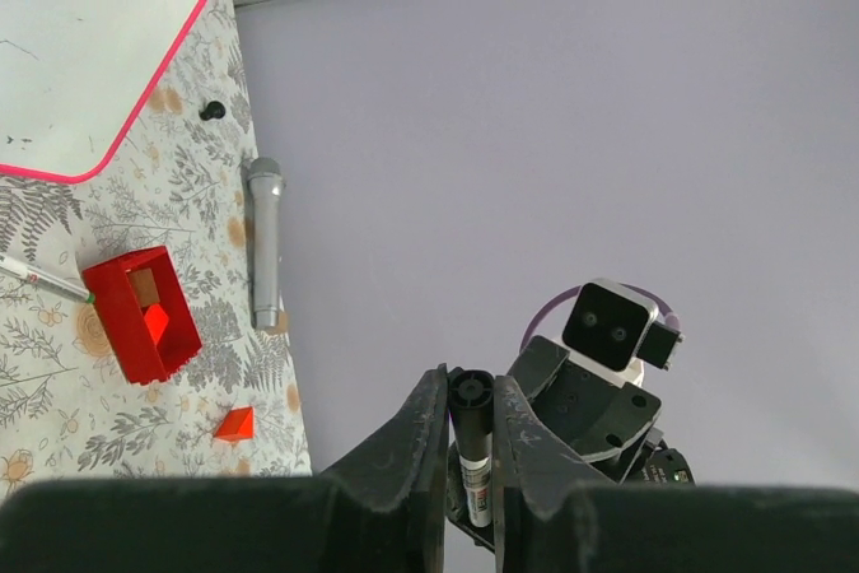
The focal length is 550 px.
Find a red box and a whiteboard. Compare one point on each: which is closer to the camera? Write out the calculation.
Red box: pixel (149, 359), depth ~ 42.9 cm
Whiteboard: pixel (51, 64), depth ~ 30.7 cm
Compare the depths: 30.7 < 42.9
Closer: whiteboard
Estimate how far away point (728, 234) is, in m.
0.79
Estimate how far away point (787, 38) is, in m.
0.78
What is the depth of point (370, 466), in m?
0.08
